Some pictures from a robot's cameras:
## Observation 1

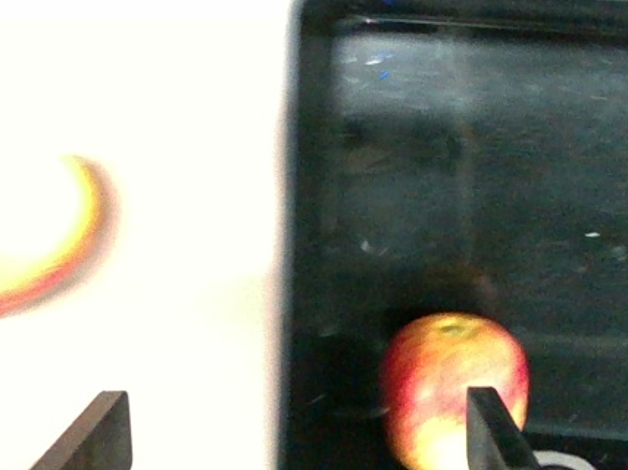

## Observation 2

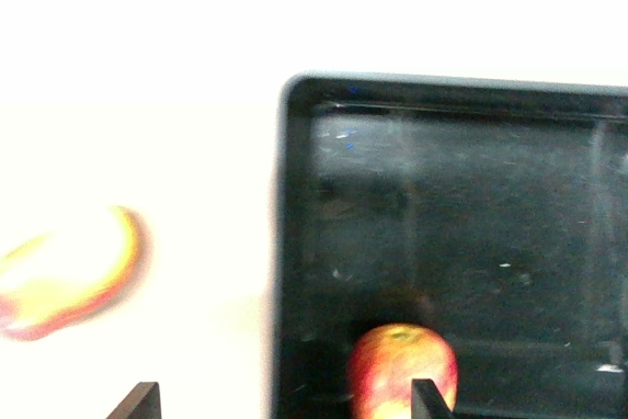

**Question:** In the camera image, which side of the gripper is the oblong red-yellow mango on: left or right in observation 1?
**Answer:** Left.

